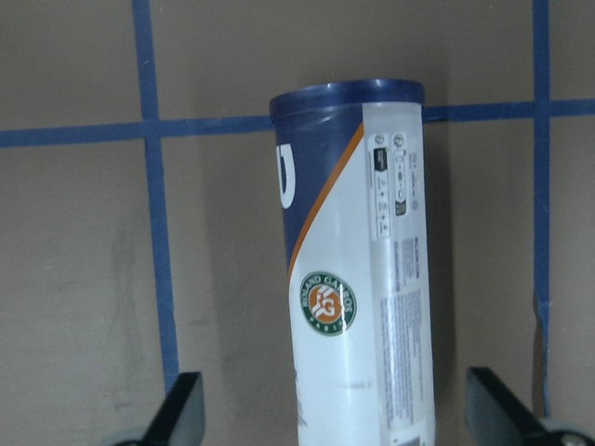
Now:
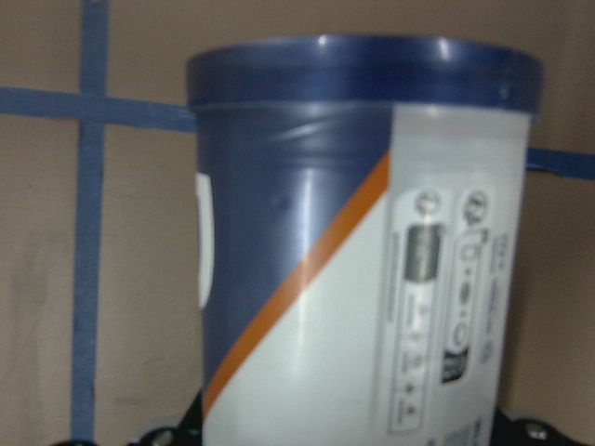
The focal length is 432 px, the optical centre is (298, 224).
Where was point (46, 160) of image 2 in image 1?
[126, 167]
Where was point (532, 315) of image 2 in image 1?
[459, 220]
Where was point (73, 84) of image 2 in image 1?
[138, 116]
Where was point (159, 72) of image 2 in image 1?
[191, 100]
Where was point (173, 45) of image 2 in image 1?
[197, 82]
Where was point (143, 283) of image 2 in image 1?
[198, 239]
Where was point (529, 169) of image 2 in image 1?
[436, 124]
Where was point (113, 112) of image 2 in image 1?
[165, 130]
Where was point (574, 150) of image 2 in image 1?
[463, 107]
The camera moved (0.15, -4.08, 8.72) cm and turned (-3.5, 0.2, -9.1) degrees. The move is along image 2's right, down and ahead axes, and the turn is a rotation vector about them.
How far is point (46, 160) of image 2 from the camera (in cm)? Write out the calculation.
Same point in image 1: (126, 167)
Lens distortion: small
With the camera's turn undone = (126, 167) rotated by (3.5, -0.2, 9.1) degrees = (136, 113)
Parallax in x = 136 - 46 = 90 px
Pixels from centre = 136 - 298 = -162 px
Depth = (focal length * move right - pixels from centre * move ahead) / parallax = (432 * 0.15 - (-162) * 8.72) / 90 = (64.8 - (-1412.64)) / 90 = 1477.44 / 90 = 16.4 cm
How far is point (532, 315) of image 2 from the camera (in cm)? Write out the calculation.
Same point in image 1: (459, 220)
Lens distortion: small
With the camera's turn undone = (459, 220) rotated by (3.5, -0.2, 9.1) degrees = (458, 219)
Parallax in y = 219 - 315 = -96 px
Pixels from centre = 219 - 224 = -5 px
Depth = (focal length * move down - pixels from centre * move ahead) / parallax = (432 * (-4.08) - (-5) * 8.72) / (-96) = (-1762.56 - (-43.6)) / (-96) = -1718.96 / (-96) = 17.9 cm
